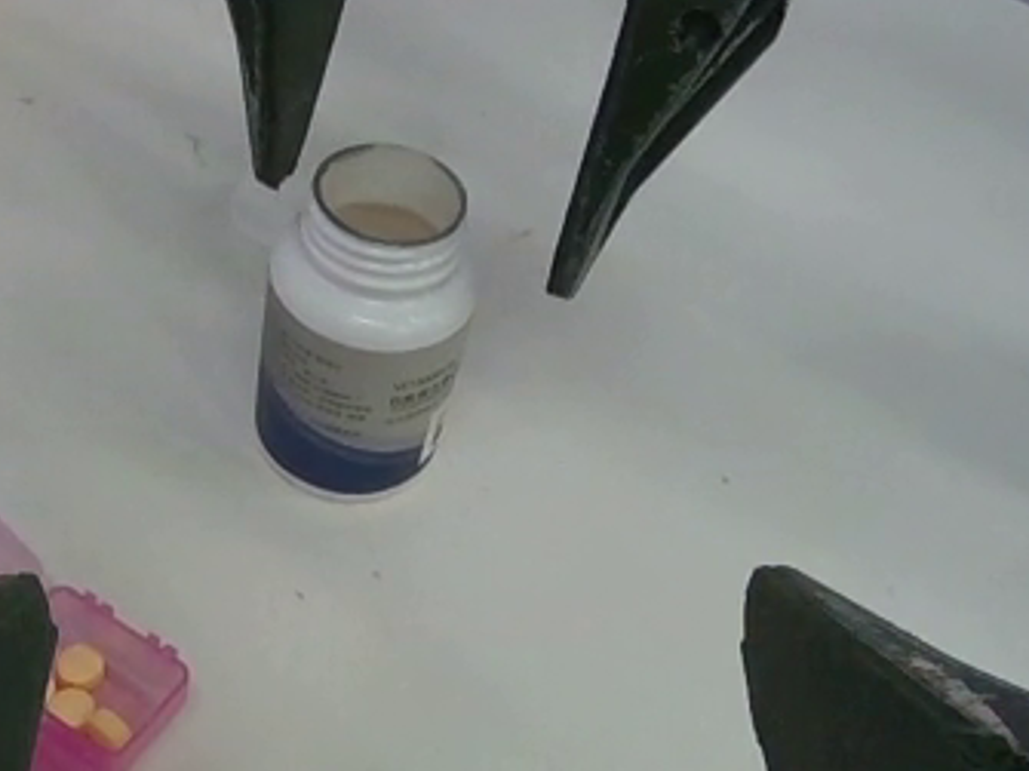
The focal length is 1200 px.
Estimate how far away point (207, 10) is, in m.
0.443
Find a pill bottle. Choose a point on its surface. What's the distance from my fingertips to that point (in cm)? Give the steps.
Where the fingertips would meet: pixel (392, 598), depth: about 14.9 cm
Pill bottle: pixel (370, 308), depth: about 26.3 cm
Ahead = object depth - fingertip depth = 26.3 - 14.9 = 11.4 cm
Right of the fingertips: about -0.7 cm
Down from the fingertips: about -4.9 cm
Distance = sqrt(ahead^2 + right^2 + down^2) = sqrt(11.4^2 + (-0.7)^2 + (-4.9)^2) = 12.4 cm
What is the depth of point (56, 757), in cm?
23.8
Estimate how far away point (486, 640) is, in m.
0.296
